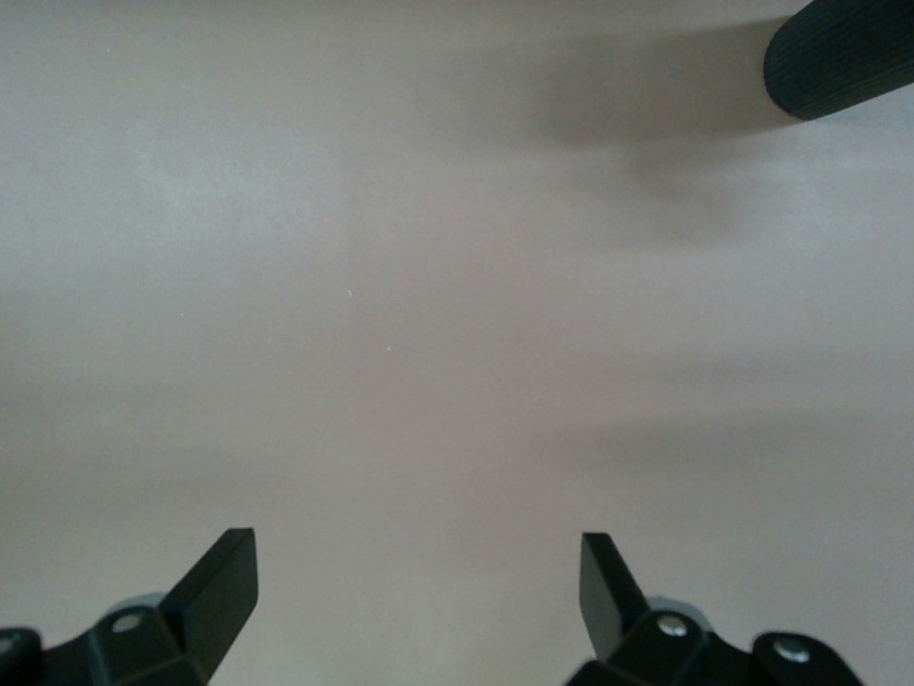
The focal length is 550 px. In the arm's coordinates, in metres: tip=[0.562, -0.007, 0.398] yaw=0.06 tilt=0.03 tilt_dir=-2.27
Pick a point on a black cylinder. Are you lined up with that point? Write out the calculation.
Black cylinder: pixel (843, 53)
Spot straight below the gripper: (454, 349)
Gap right in the image: about 0.283 m
Gap up in the image: about 0.228 m
Image right, in the arm's axes = (cos(yaw), sin(yaw)) = (cos(0.06), sin(0.06)) = (0.998, 0.060)
Image up, in the arm's axes = (-sin(yaw), cos(yaw)) = (-0.060, 0.998)
Move = gap right * image right + gap up * image up = 0.283 * (0.998, 0.060) + 0.228 * (-0.060, 0.998) = (0.269, 0.245) m
Target = tip + move = (0.562, -0.007) + (0.269, 0.245) = (0.831, 0.238) m
Distance to move = sqrt(0.269^2 + 0.245^2) = 0.364 m
Lined up (within 0.02 m)? 0.364 >= 0.02, so no
